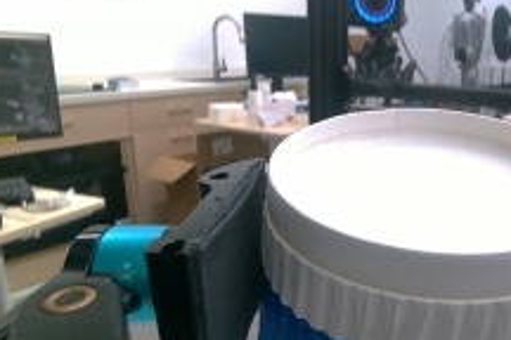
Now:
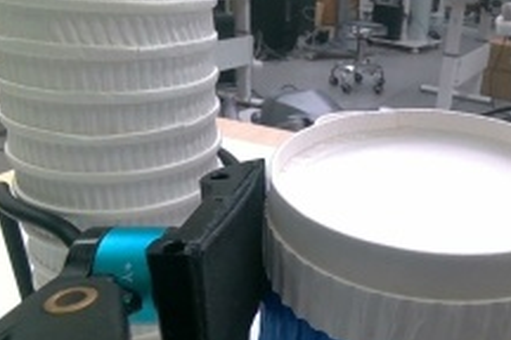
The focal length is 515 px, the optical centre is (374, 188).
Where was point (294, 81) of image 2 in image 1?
hidden
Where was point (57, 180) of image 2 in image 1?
out of view
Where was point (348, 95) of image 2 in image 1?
hidden
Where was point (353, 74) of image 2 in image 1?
hidden
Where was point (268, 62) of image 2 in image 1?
hidden
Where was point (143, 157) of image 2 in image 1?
out of view
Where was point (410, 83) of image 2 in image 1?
out of view
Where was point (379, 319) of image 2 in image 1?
moved
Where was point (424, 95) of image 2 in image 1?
out of view
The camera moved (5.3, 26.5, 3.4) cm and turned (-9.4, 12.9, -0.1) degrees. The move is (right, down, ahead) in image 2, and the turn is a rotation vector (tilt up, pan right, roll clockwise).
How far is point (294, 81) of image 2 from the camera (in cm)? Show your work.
Match in image 1: hidden, so can't triangulate
Depth by eye ≈ 340.4 cm
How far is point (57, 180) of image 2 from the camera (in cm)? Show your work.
Match in image 1: out of view, so can't triangulate
Depth by eye ≈ 17.4 cm
